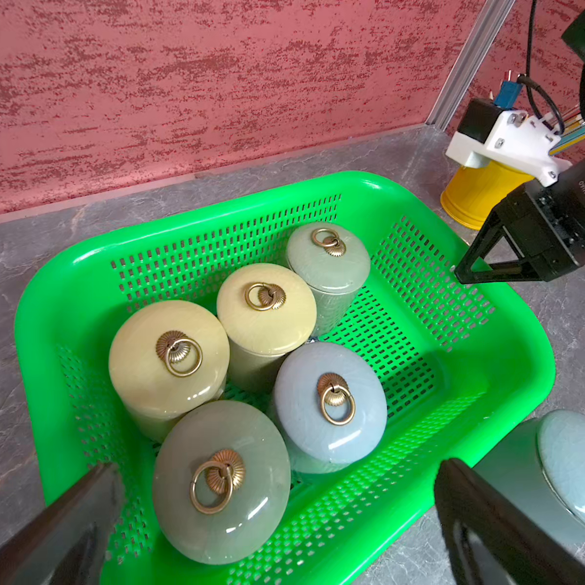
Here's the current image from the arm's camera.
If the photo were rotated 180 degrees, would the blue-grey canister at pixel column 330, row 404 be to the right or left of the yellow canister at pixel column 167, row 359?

Left.

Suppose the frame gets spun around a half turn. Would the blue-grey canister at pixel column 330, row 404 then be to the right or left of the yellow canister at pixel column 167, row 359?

Left.

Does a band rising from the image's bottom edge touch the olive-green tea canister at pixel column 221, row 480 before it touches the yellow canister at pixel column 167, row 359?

Yes.

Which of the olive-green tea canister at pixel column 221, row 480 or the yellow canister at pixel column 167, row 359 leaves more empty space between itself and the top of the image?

The olive-green tea canister.

